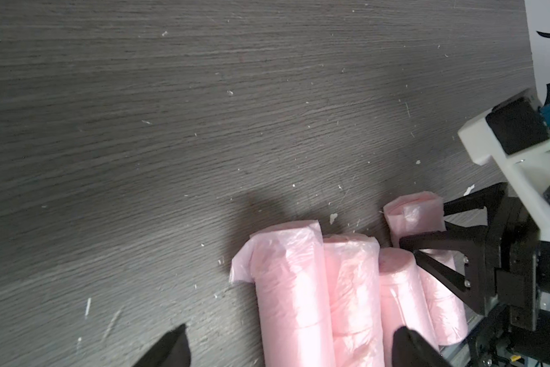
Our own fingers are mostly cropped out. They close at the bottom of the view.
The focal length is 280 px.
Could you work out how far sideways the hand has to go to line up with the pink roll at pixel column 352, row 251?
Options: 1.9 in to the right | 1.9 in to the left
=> 1.9 in to the right
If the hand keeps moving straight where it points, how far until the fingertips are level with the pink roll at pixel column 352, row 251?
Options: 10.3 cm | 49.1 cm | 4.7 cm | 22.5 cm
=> 10.3 cm
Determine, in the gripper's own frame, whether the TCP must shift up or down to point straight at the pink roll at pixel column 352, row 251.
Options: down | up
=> down
